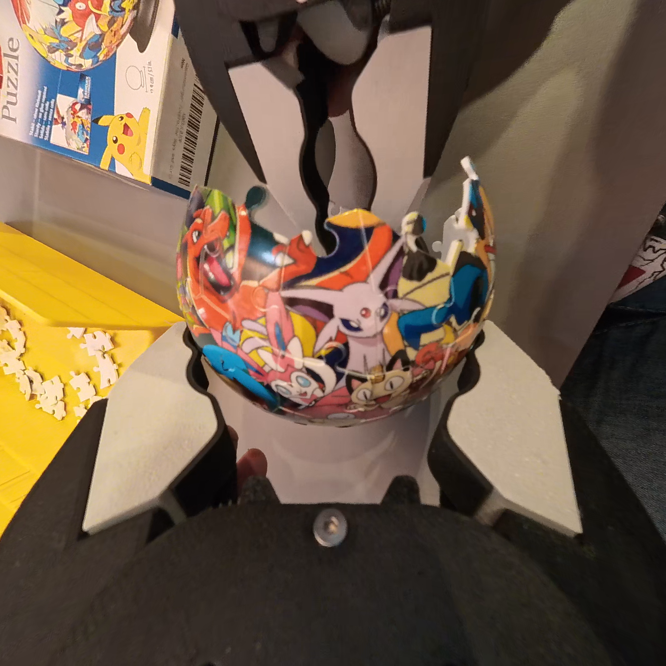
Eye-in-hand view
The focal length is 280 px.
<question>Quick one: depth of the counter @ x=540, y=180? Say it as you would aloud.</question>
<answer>sixteen centimetres</answer>
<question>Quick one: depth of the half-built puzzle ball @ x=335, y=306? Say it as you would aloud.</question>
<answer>seven centimetres</answer>
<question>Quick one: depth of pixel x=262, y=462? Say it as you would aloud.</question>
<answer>sixteen centimetres</answer>
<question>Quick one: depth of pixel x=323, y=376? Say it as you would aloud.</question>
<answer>seven centimetres</answer>
